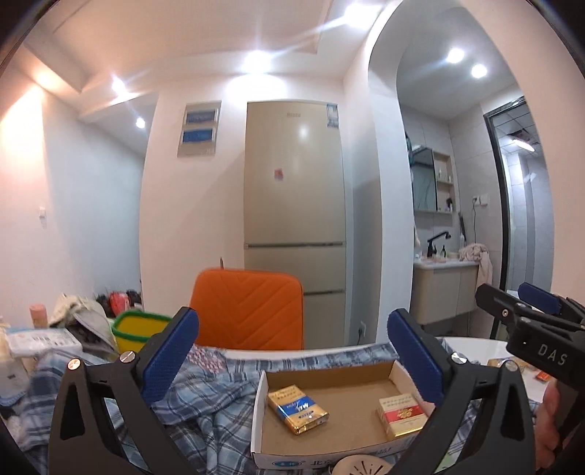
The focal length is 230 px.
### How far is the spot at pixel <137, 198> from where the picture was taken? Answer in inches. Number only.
111.3

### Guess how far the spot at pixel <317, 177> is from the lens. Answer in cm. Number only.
113.4

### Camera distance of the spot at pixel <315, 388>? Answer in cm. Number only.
33.9

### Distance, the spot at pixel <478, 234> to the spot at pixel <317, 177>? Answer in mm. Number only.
1690

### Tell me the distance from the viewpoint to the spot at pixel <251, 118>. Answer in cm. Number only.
108.9

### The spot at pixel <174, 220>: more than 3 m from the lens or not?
no

